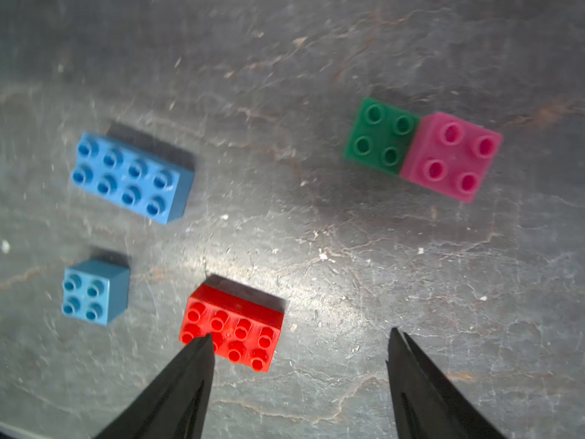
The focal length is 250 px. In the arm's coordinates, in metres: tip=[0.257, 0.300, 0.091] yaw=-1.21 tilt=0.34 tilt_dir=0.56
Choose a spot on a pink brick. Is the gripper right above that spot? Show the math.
Pink brick: at (454, 147)
Where the gripper would land: (312, 277)
Gap right in the picture ~ 0.066 m
Gap up in the picture ~ 0.077 m
Picture right, in the arm's axes = (cos(yaw), sin(yaw)) = (cos(-1.21), sin(-1.21)) = (0.353, -0.936)
Picture up, in the arm's axes = (-sin(yaw), cos(yaw)) = (0.936, 0.353)
Move = gap right * picture right + gap up * picture up = 0.066 * (0.353, -0.936) + 0.077 * (0.936, 0.353) = (0.095, -0.035) m
Goal = tip + move = (0.257, 0.300) + (0.095, -0.035) = (0.352, 0.265) m
Distance to move = sqrt(0.095**2 + (-0.035)**2) = 0.101 m
Lined up (within 0.02 m)? 0.101 >= 0.02, so no
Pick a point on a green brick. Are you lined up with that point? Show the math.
Green brick: at (384, 127)
Where the gripper would land: (312, 277)
Gap right in the picture ~ 0.038 m
Gap up in the picture ~ 0.089 m
Picture right, in the arm's axes = (cos(yaw), sin(yaw)) = (cos(-1.21), sin(-1.21)) = (0.353, -0.936)
Picture up, in the arm's axes = (-sin(yaw), cos(yaw)) = (0.936, 0.353)
Move = gap right * picture right + gap up * picture up = 0.038 * (0.353, -0.936) + 0.089 * (0.936, 0.353) = (0.097, -0.004) m
Goal = tip + move = (0.257, 0.300) + (0.097, -0.004) = (0.354, 0.296) m
Distance to move = sqrt(0.097**2 + (-0.004)**2) = 0.097 m
Lined up (within 0.02 m)? 0.097 >= 0.02, so no
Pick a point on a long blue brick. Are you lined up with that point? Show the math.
Long blue brick: at (121, 173)
Where the gripper would land: (312, 277)
Gap right in the picture ~ -0.116 m
Gap up in the picture ~ 0.065 m
Picture right, in the arm's axes = (cos(yaw), sin(yaw)) = (cos(-1.21), sin(-1.21)) = (0.353, -0.936)
Picture up, in the arm's axes = (-sin(yaw), cos(yaw)) = (0.936, 0.353)
Move = gap right * picture right + gap up * picture up = -0.116 * (0.353, -0.936) + 0.065 * (0.936, 0.353) = (0.020, 0.132) m
Goal = tip + move = (0.257, 0.300) + (0.020, 0.132) = (0.277, 0.432) m
Distance to move = sqrt(0.020**2 + 0.132**2) = 0.134 m
Lined up (within 0.02 m)? 0.134 >= 0.02, so no
